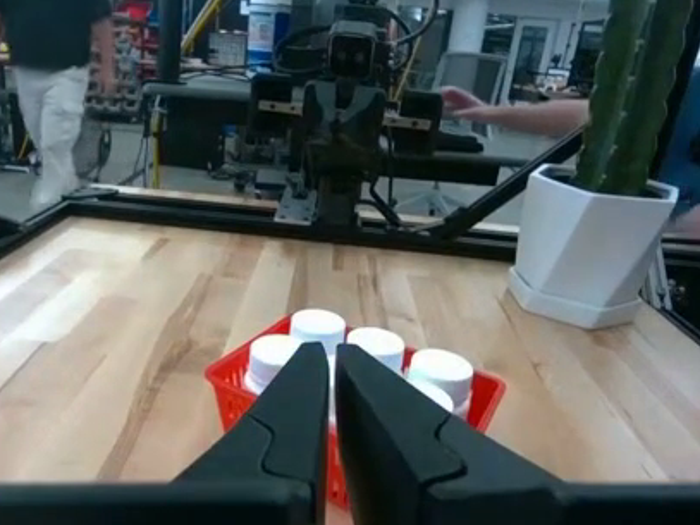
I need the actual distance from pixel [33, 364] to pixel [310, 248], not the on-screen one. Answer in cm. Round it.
28 cm.
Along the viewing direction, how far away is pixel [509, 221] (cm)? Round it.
69 cm.
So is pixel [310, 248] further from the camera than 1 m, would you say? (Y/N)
N.
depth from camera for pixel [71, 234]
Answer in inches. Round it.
20 in.
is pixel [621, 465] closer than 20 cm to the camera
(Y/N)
N.
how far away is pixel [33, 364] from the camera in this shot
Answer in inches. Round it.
13 in.
